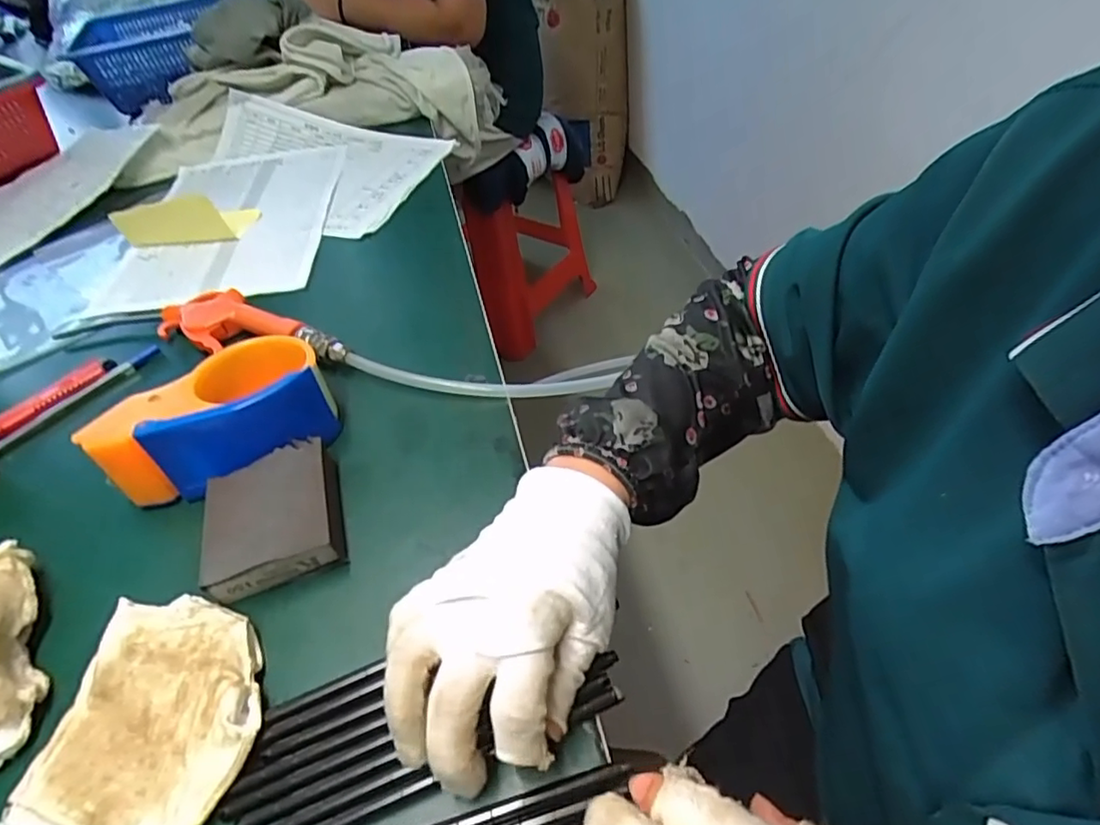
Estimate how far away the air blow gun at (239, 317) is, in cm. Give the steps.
Edges: (157, 330), (342, 343)
Real span ≈ 14.7 cm
Span in the image = √((342 - 157)² + (343 - 330)²) = 185 px
Focal length ≈ 610 px
Depth = focal length · real span / span in the image = 610 · 14.7 / 185 = 48.5 cm
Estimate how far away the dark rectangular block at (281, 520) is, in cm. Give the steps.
Edges: (201, 546), (340, 493)
Real span ≈ 8.7 cm
Span in the image = √((340 - 201)² + (546 - 493)²) = 149 px
Depth = focal length · real span / span in the image = 610 · 8.7 / 149 = 35.6 cm
